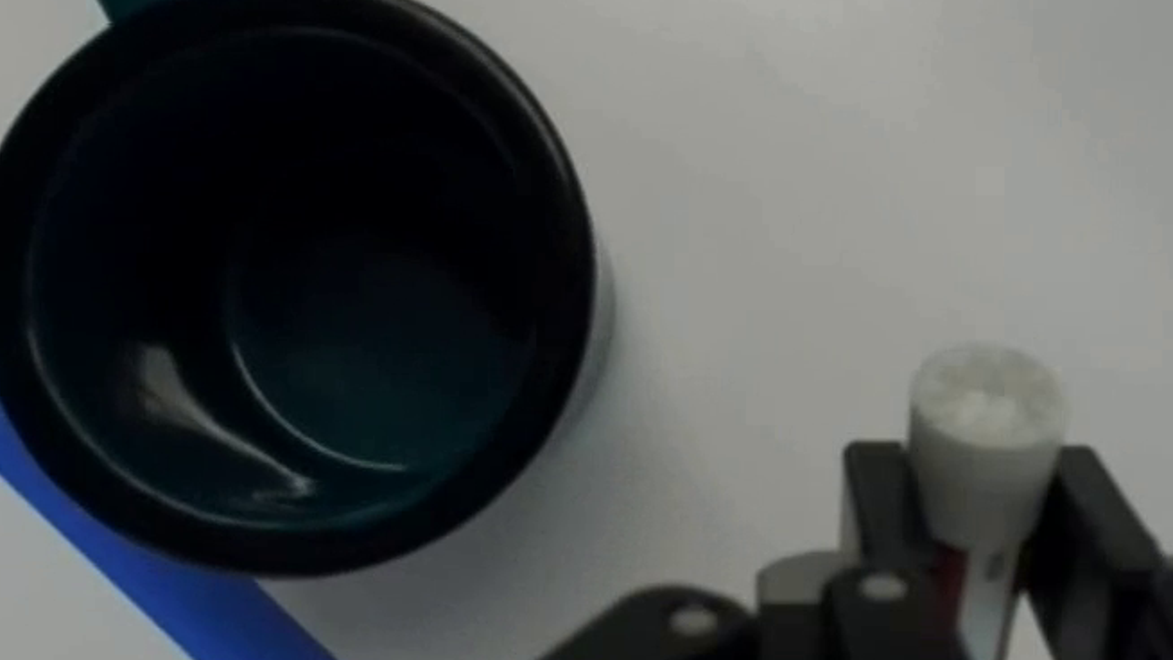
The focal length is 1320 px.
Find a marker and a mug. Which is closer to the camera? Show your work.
Marker: pixel (987, 463), depth ≈ 15.8 cm
Mug: pixel (287, 277), depth ≈ 30.3 cm
Compare the depths: 15.8 < 30.3
Closer: marker
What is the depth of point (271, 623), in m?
0.317
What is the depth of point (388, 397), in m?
0.304
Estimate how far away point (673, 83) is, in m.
0.313
